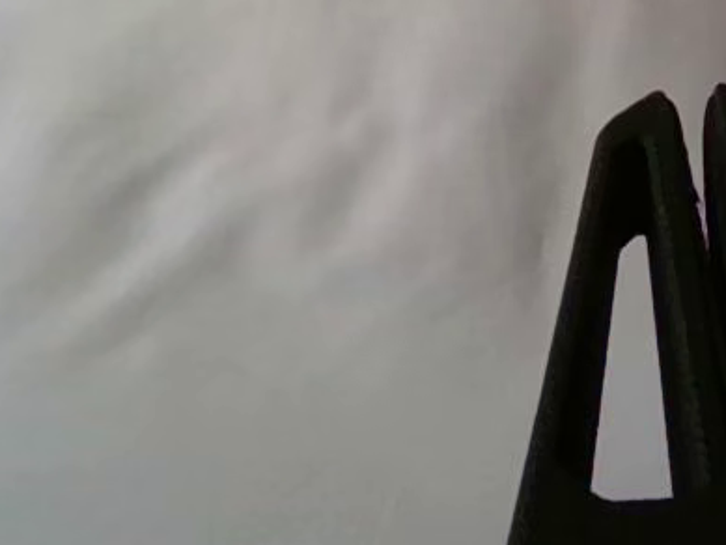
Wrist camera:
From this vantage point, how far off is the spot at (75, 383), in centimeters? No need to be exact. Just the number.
31

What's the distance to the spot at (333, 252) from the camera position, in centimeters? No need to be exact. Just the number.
34

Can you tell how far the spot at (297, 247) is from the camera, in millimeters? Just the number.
337

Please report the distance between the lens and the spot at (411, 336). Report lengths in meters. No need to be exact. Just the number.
0.32

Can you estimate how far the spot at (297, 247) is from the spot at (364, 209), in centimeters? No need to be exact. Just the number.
2

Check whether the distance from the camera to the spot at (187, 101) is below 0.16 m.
No

